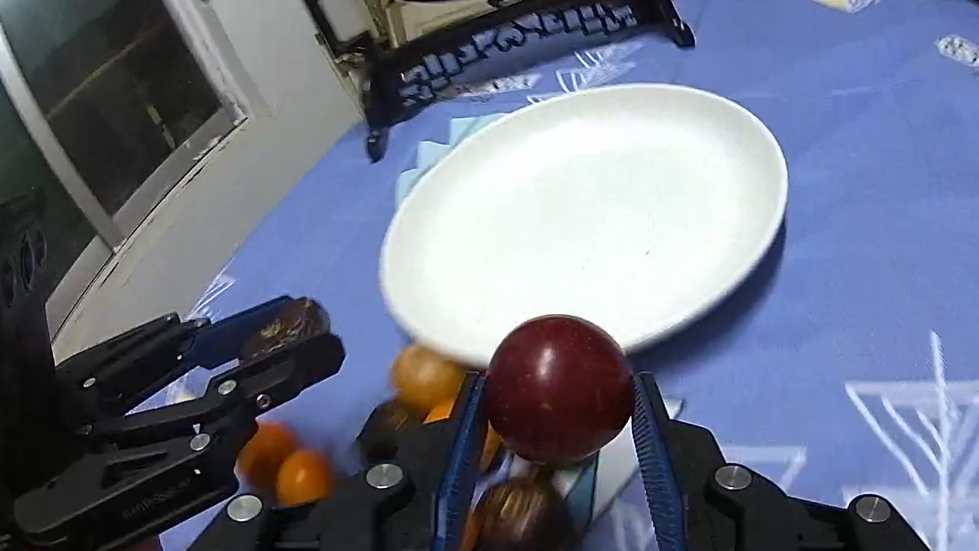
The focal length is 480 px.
Operator: What's the red fruit at (559, 393)'s width in mm? Roughly is fine.
Robot: Something like 36 millimetres.
Operator: What's the distance between the red fruit at (559, 393) and the white plate at (620, 207) in mm? Roughly is fine.
Robot: Best guess: 217 millimetres.
Operator: What's the depth to the blue patterned cloth at (953, 333) in mm? Roughly is fine.
Robot: Approximately 174 millimetres.
Operator: Farther one, the red fruit at (559, 393) or the white plate at (620, 207)?
Robot: Probably the white plate.
Operator: Estimate the camera's range to the small orange fruit at (304, 478). Report lengths in mm. Roughly is fine.
Robot: Roughly 201 millimetres from the viewpoint.
